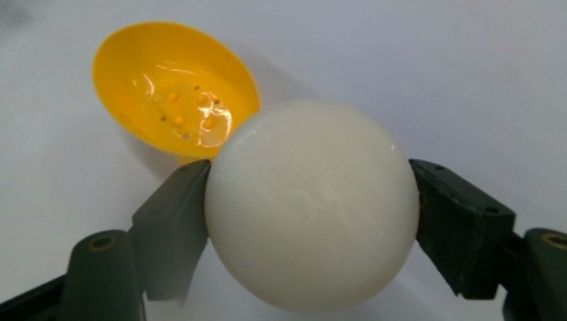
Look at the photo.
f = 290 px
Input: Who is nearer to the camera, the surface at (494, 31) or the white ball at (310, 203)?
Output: white ball at (310, 203)
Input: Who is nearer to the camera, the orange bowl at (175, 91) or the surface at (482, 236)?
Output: surface at (482, 236)
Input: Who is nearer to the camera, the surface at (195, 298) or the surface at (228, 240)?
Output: surface at (228, 240)
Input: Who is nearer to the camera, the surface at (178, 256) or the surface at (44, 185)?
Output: surface at (178, 256)
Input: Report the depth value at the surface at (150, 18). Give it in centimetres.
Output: 27.3
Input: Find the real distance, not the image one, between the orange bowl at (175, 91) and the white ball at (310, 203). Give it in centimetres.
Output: 16.4
